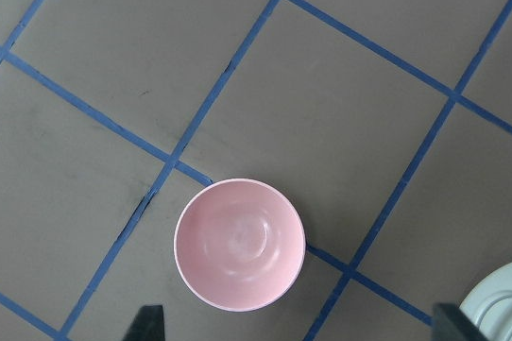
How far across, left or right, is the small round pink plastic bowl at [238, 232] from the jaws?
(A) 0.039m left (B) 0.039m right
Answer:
(A)
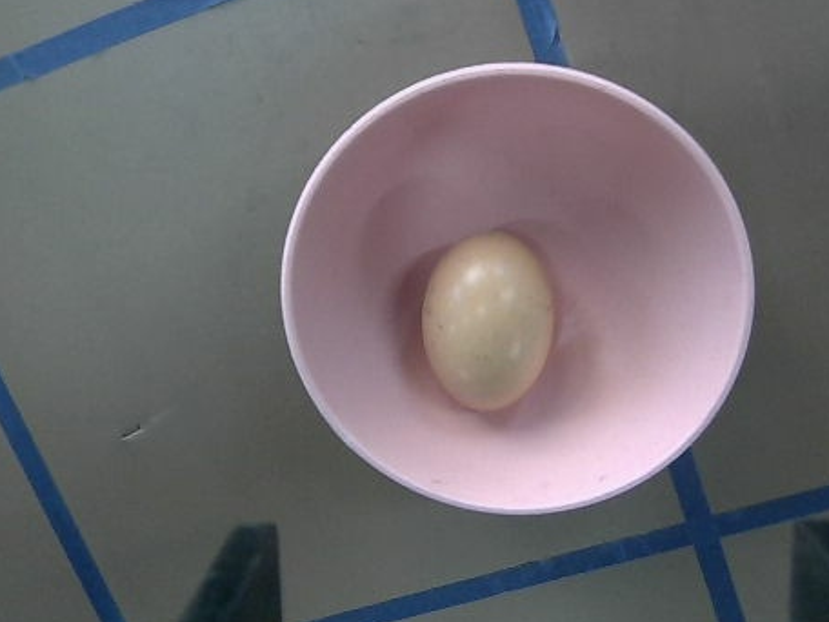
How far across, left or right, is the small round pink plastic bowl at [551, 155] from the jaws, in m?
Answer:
0.016m right
